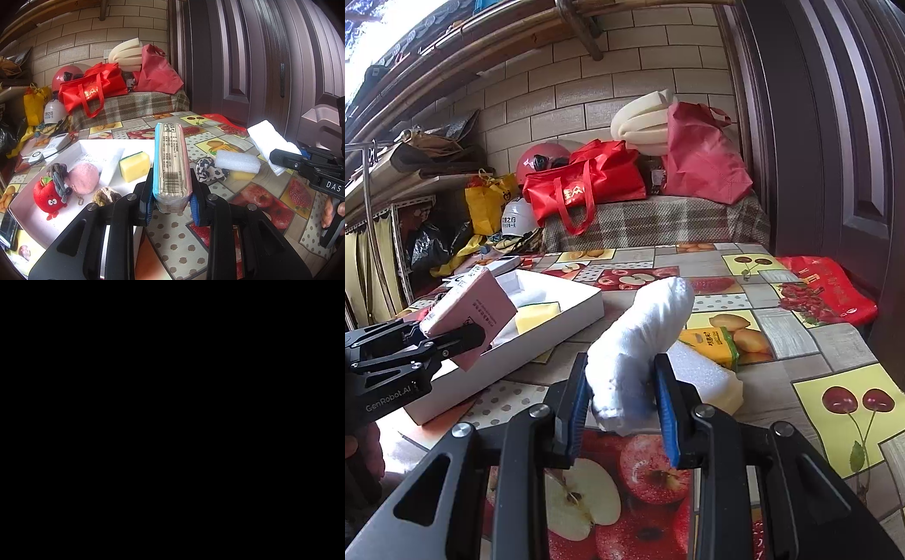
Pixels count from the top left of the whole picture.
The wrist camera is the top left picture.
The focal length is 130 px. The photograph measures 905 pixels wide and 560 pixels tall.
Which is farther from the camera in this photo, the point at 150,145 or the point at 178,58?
the point at 178,58

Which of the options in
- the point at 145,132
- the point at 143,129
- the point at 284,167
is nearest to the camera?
the point at 284,167

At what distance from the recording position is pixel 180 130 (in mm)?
124

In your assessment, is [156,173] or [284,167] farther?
[284,167]

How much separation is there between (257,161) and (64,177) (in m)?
0.35

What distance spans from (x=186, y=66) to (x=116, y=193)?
90.2cm

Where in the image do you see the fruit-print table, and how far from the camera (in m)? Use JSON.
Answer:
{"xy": [269, 194], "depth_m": 0.184}

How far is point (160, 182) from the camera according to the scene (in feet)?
0.28

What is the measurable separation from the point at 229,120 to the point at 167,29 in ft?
3.04

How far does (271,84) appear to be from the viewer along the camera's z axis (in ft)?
1.32

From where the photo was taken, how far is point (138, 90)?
0.78 m

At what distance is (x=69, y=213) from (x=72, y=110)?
2.090 ft

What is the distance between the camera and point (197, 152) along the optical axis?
0.35 meters

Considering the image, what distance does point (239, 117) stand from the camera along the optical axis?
2.449 feet

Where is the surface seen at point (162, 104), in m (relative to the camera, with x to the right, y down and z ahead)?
(-0.050, -0.217, 0.772)

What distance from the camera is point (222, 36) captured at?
0.65 m

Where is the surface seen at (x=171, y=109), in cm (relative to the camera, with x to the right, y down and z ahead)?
(0.1, -18.7, 79.4)

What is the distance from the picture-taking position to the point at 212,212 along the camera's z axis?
0.07 meters
